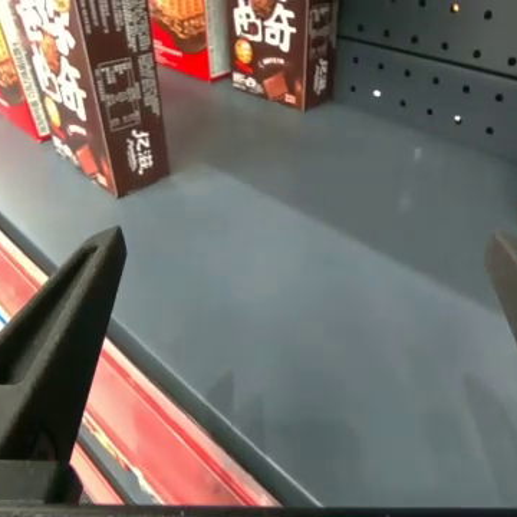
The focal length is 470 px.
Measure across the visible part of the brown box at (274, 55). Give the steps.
True size ≈ 10.1 cm
Opposite edges: (231, 55), (333, 55)
Size in pixels = 333 - 231 = 102 px
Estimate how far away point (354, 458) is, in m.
0.195
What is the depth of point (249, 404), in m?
0.214
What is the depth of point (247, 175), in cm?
36.2
